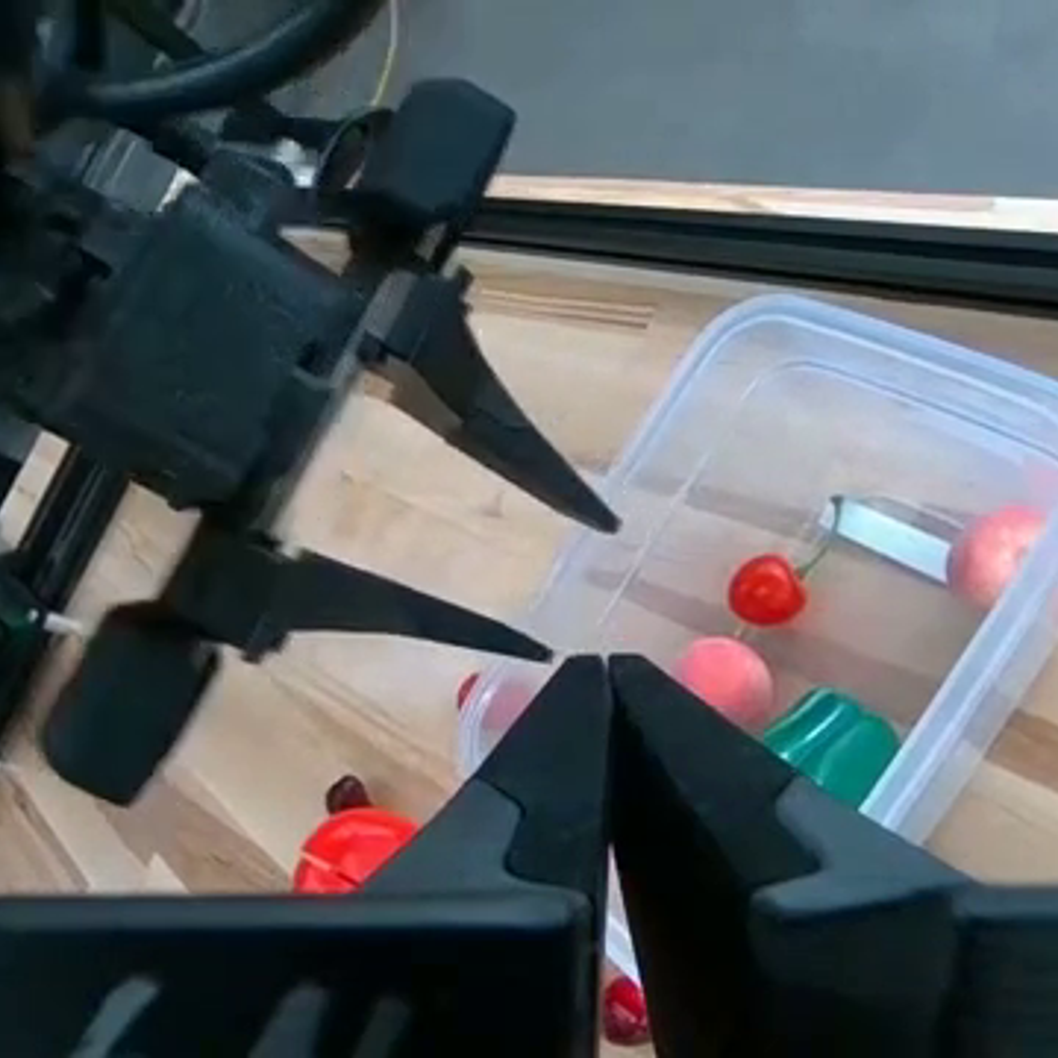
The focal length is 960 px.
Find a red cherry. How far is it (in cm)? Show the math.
Pixel: (765, 589)
Edge pixels: (727, 590), (806, 590)
Size in pixels = 806 - 727 = 79 px
True size ≈ 2.6 cm
Distance = focal length * true size / size in pixels = 960 * 2.6 / 79 = 31.6 cm
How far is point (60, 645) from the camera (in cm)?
63.9
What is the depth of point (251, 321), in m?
0.190
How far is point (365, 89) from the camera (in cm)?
239.4
